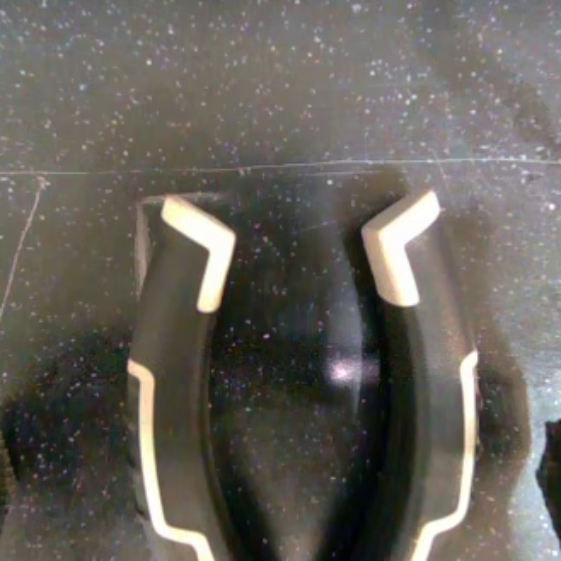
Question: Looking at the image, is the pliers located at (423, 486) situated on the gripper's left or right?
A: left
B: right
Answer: B

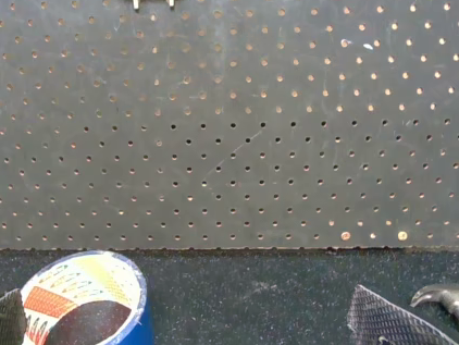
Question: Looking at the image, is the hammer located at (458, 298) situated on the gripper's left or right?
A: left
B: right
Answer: B

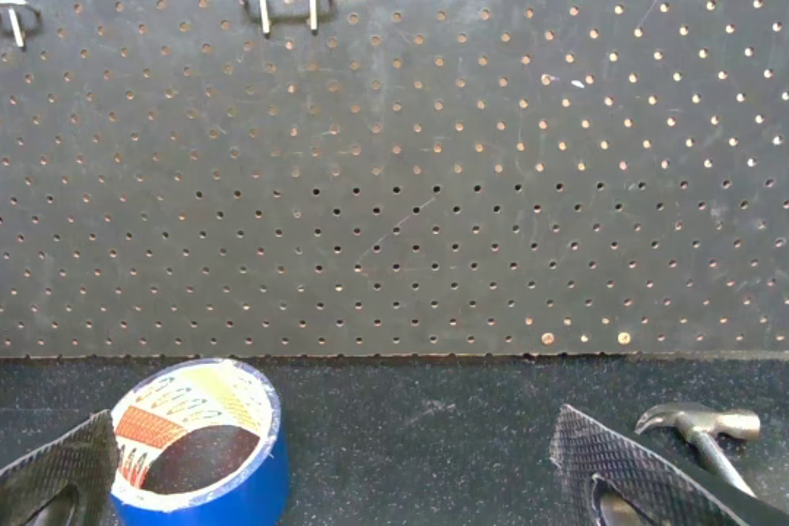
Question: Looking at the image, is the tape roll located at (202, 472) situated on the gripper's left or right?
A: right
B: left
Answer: B

